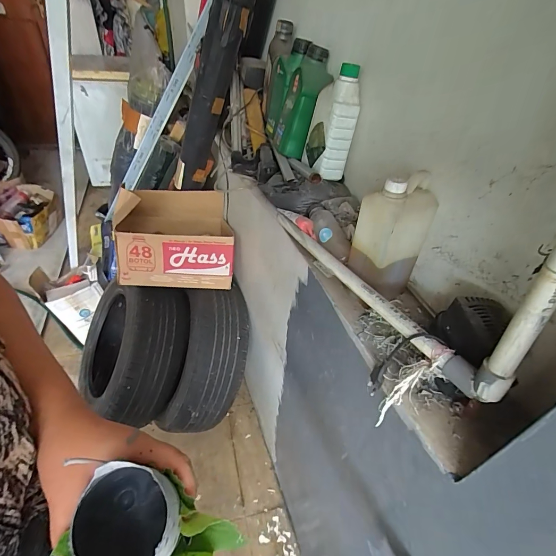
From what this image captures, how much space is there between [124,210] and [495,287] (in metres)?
1.027

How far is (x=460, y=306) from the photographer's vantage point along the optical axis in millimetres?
410

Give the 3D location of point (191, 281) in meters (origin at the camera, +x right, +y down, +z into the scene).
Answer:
(-0.283, 0.013, 1.082)

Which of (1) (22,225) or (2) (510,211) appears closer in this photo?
(2) (510,211)

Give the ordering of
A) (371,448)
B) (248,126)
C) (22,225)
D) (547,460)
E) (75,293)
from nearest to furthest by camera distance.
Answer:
(547,460) < (371,448) < (248,126) < (75,293) < (22,225)

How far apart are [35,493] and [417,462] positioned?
40.7 centimetres

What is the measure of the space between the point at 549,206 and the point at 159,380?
3.281ft

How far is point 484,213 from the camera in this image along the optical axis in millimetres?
444

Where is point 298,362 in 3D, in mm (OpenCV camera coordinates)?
(51, 208, 814)

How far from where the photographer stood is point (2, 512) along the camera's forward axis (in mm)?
240

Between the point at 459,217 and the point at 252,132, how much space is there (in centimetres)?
60.6

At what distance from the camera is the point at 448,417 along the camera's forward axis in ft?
1.365

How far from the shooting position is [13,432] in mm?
248

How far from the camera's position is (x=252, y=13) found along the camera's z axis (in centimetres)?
89.9

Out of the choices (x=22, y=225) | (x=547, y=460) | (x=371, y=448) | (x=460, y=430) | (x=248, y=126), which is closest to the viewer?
(x=547, y=460)

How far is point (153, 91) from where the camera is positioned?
1257 millimetres

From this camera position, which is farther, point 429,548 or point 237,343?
point 237,343

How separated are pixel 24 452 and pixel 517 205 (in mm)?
558

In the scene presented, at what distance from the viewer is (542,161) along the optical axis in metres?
0.362

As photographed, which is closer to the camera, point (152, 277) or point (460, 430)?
point (460, 430)

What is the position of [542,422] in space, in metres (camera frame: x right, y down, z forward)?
(0.202, 0.110, 0.253)

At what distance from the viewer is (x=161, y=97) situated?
4.095 feet

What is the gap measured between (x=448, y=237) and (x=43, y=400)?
535 millimetres
